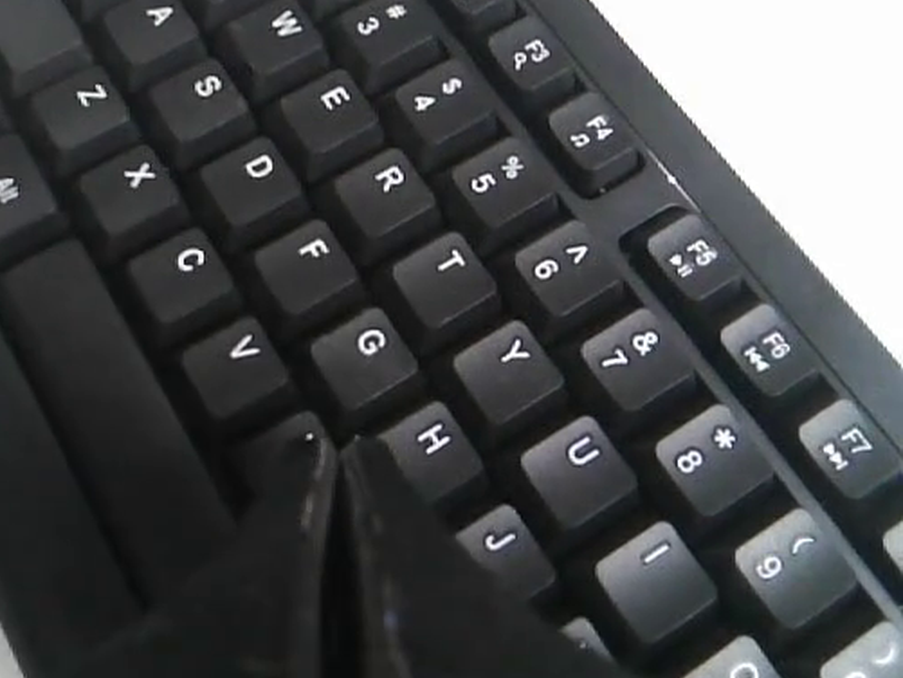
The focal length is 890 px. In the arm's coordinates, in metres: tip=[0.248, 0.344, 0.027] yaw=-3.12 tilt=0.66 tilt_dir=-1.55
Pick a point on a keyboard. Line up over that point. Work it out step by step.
Keyboard: at (200, 184)
Going straight down, the gripper lands at: (332, 555)
Gap right in the image ≈ -0.024 m
Gap up in the image ≈ 0.063 m
Image right, in the arm's axes = (cos(yaw), sin(yaw)) = (cos(-3.12), sin(-3.12)) = (-1.000, -0.022)
Image up, in the arm's axes = (-sin(yaw), cos(yaw)) = (0.022, -1.000)
Move = gap right × image right + gap up × image up = -0.024 × (-1.000, -0.022) + 0.063 × (0.022, -1.000) = (0.025, -0.062) m
New position = tip + move = (0.248, 0.344) + (0.025, -0.062) = (0.273, 0.282) m
Length of the move = √(0.025² + (-0.062)²) = 0.067 m
Lined up to begin with (within 0.02 m)? 0.067 ≥ 0.02, so no
